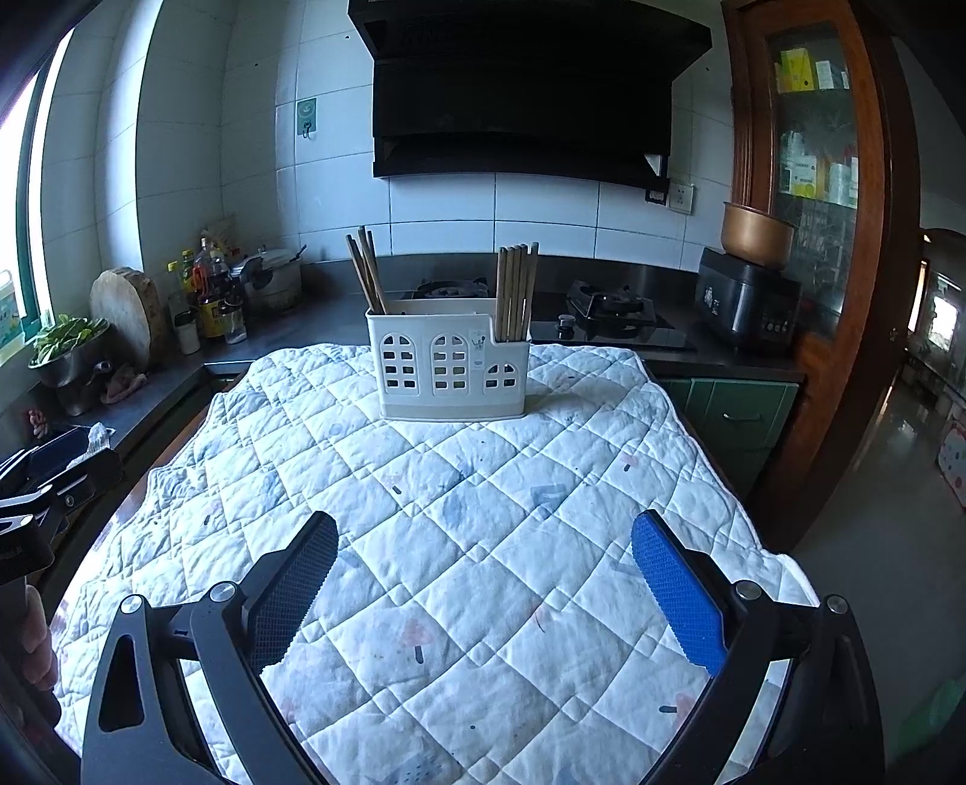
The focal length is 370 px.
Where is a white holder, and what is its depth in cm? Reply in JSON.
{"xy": [441, 366], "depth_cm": 44.0}
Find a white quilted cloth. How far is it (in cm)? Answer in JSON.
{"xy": [484, 633], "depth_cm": 24.2}
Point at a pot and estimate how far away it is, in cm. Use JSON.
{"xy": [753, 235], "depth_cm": 67.8}
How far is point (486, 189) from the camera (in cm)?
100.4
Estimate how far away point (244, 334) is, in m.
0.826
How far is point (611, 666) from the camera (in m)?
0.212
